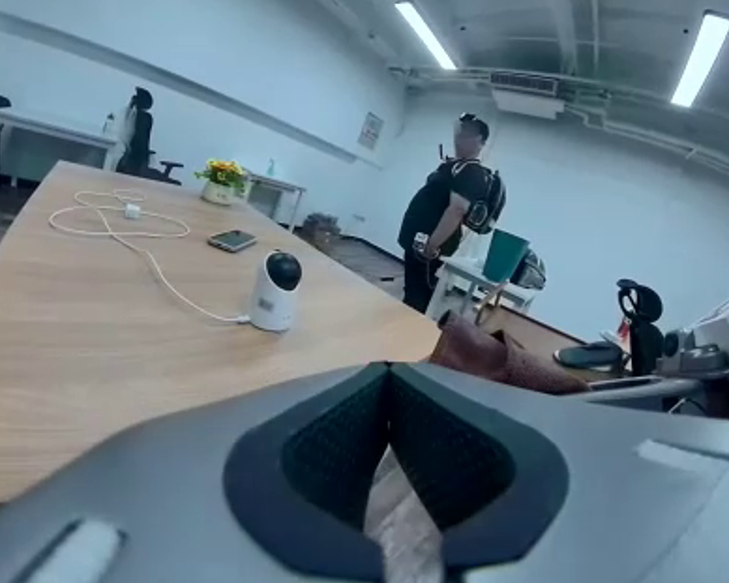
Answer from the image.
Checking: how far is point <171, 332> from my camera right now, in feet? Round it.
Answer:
1 foot
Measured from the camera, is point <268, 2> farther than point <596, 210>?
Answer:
nope
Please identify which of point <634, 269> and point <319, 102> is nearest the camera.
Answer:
point <634, 269>
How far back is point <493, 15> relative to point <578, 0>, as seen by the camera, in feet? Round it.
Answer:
2 feet
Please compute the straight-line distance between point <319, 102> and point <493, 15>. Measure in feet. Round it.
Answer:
8 feet
